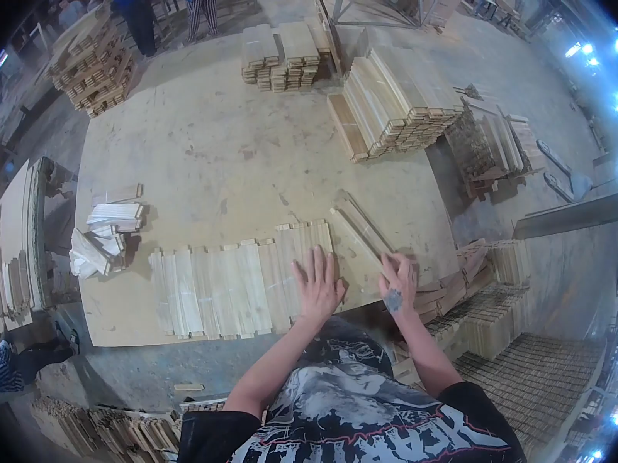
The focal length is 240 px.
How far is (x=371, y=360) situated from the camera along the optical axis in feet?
1.60

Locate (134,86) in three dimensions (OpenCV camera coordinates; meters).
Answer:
(-0.686, -0.574, 0.606)

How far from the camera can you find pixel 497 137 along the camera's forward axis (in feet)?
3.78

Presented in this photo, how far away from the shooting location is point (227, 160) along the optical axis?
0.62 m

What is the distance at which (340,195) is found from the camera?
24.50 inches

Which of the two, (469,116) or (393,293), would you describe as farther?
(469,116)

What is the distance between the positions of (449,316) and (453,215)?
2.611 ft

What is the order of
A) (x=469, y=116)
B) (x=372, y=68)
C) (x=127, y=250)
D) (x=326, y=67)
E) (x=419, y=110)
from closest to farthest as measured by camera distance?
(x=419, y=110) < (x=372, y=68) < (x=127, y=250) < (x=326, y=67) < (x=469, y=116)

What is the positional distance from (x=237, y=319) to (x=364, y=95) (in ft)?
2.14

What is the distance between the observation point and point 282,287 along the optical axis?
1.873ft

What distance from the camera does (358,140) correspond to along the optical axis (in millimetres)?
617

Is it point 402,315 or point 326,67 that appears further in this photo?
point 326,67

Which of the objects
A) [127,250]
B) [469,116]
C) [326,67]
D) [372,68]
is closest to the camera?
[372,68]

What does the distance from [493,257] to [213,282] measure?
152.8 centimetres

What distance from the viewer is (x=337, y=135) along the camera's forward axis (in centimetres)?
66.0

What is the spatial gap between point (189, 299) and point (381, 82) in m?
0.73

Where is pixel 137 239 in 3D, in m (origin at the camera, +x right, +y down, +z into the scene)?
(-0.496, 0.021, 0.554)

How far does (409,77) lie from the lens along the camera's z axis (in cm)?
44.3

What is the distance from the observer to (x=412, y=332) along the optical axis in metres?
0.46

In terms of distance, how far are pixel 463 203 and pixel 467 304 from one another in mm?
788

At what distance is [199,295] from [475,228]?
77.67 inches

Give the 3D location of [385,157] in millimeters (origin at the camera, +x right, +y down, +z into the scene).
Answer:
(227, -223, 663)

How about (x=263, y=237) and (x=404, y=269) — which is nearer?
(x=404, y=269)
